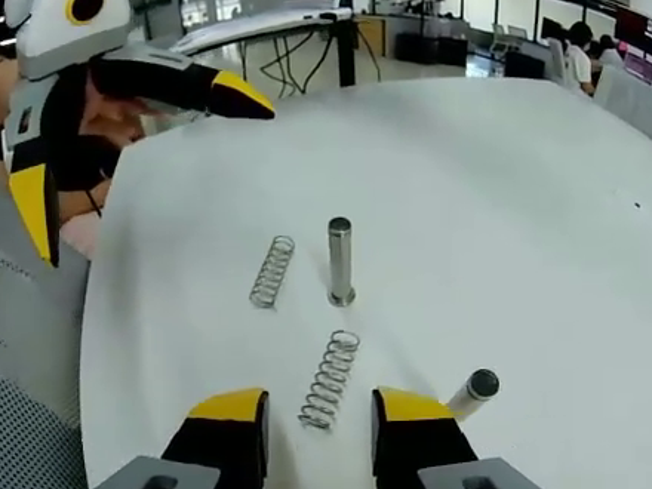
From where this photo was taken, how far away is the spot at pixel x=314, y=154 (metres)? About 0.335 metres
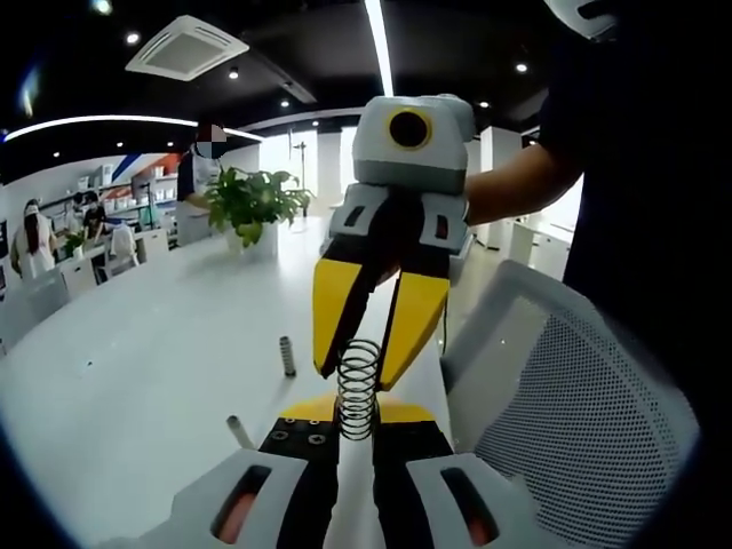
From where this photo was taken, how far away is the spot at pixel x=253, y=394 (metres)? About 0.252 metres
